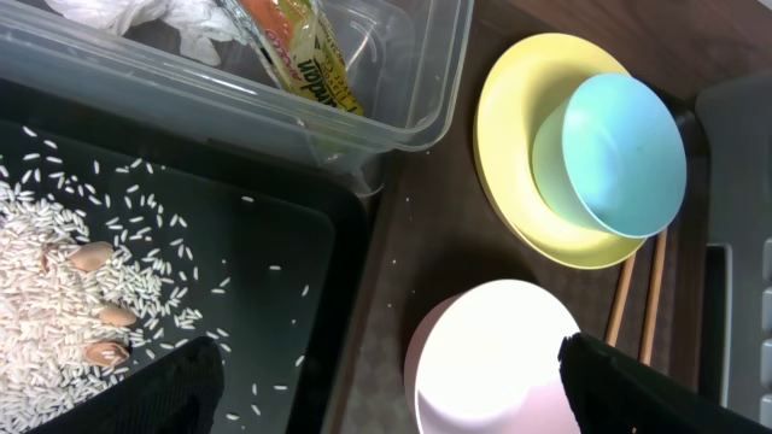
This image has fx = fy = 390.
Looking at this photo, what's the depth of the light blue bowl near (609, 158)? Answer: Close to 0.320 meters.
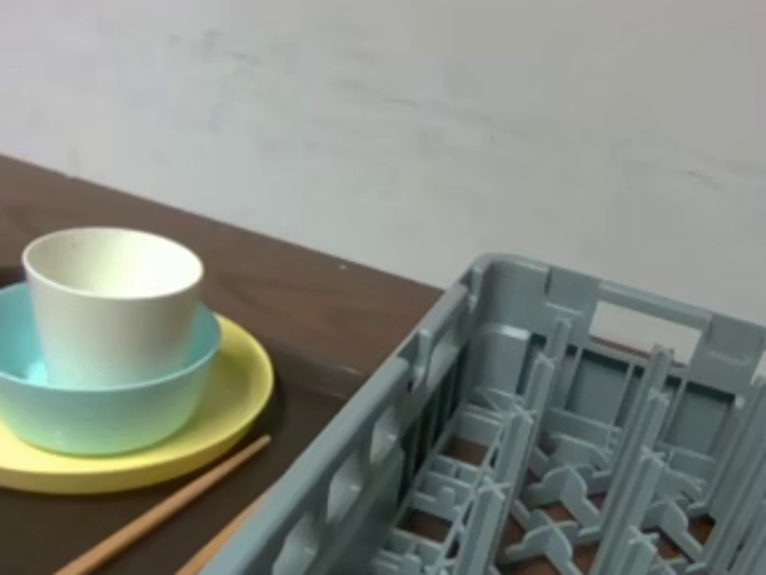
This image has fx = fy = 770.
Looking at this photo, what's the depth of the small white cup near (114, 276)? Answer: Close to 0.369 meters.
